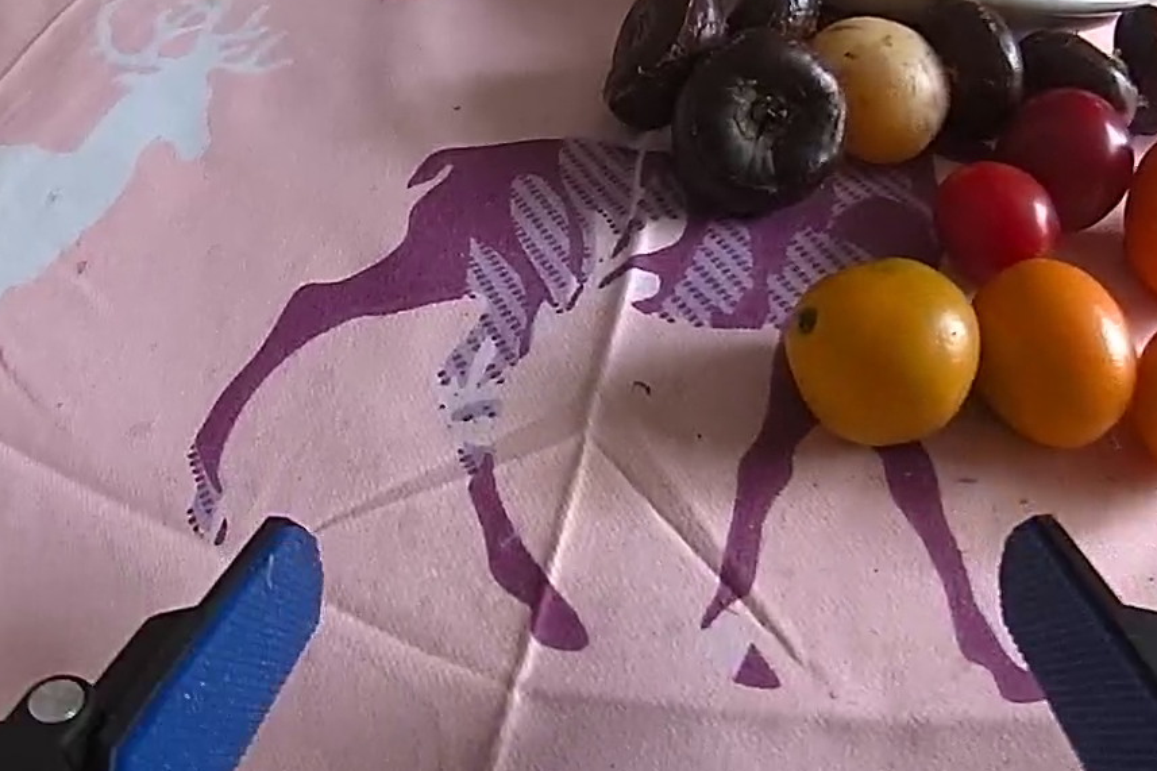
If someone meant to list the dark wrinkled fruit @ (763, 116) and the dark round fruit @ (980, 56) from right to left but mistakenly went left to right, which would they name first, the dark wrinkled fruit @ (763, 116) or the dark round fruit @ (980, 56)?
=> the dark wrinkled fruit
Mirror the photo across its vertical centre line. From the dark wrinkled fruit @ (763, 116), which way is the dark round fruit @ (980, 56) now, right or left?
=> left
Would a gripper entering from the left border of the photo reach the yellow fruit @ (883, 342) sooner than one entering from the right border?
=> no
